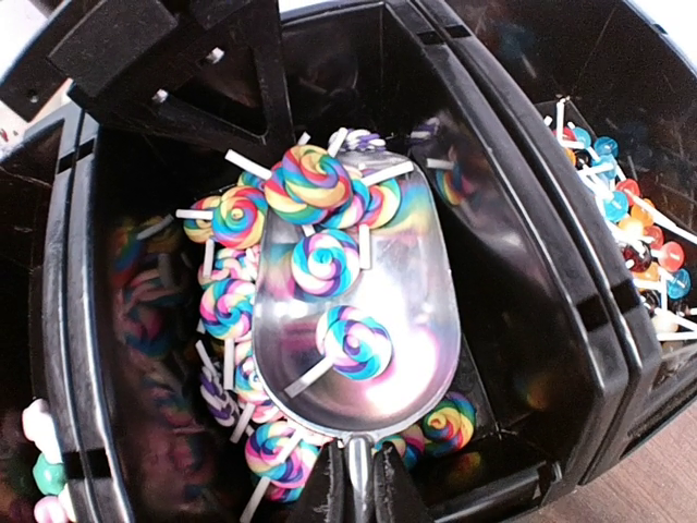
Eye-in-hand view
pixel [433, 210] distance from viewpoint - 4.7 inches
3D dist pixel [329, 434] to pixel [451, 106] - 3.7 inches
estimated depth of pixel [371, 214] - 4.9 inches
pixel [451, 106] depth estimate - 3.8 inches
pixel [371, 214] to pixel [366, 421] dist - 2.6 inches
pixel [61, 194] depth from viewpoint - 3.3 inches
